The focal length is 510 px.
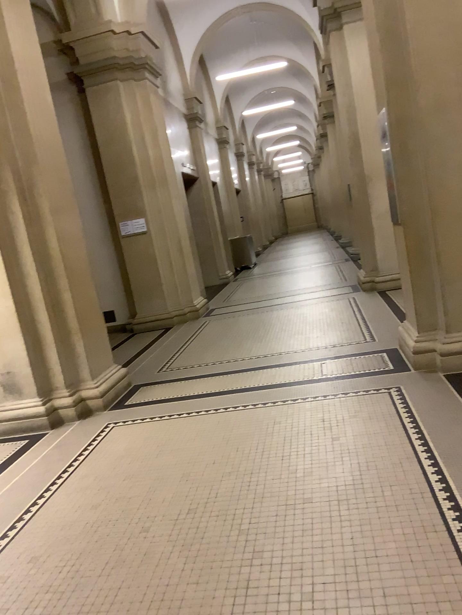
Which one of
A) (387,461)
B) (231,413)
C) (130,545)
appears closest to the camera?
(130,545)

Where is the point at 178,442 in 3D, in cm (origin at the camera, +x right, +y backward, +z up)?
(-37, -362, -100)

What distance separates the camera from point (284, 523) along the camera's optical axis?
7.91 feet

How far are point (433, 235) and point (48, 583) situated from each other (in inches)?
133

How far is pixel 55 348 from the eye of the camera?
4602 millimetres

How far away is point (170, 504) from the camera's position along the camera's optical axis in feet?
9.14

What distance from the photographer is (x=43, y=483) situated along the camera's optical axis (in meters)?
3.36

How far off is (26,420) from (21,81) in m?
2.94

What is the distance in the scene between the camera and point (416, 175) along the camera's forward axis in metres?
3.90

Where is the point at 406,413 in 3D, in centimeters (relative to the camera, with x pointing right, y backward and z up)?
(116, -336, -74)

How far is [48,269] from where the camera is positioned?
456 centimetres

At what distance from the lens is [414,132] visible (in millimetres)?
3820

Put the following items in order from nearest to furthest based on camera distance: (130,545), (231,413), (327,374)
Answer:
(130,545)
(231,413)
(327,374)

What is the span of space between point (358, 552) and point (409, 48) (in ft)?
11.4

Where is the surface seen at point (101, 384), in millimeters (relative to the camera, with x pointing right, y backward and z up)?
(-1194, -4734, -776)

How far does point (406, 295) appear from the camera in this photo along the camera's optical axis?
426 cm

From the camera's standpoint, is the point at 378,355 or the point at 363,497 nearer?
the point at 363,497

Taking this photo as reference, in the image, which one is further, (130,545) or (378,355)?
(378,355)

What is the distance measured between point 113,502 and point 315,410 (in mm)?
1565

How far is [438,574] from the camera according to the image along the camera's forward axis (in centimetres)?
193

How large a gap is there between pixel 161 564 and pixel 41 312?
2811 mm

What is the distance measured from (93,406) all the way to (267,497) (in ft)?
8.09

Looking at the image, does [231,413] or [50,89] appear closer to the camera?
[231,413]
